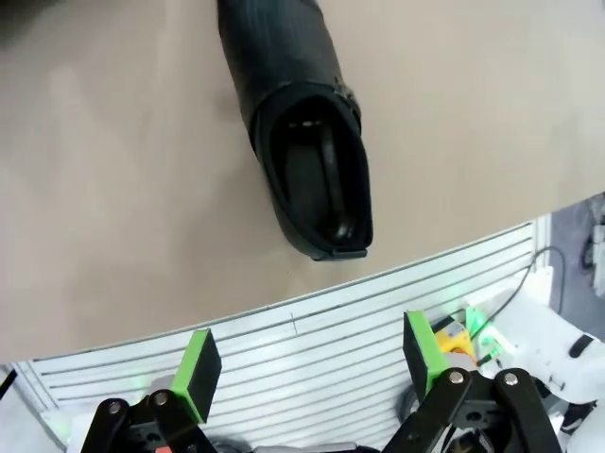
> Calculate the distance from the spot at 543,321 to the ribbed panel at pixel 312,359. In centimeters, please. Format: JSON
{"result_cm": 40.7}
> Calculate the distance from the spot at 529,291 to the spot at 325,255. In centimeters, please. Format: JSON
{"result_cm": 55.8}
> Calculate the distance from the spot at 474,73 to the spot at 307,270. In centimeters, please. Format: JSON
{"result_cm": 27.3}
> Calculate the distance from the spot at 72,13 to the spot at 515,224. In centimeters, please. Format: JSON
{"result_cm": 53.5}
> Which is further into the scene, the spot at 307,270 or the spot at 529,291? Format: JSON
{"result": "spot at 529,291"}
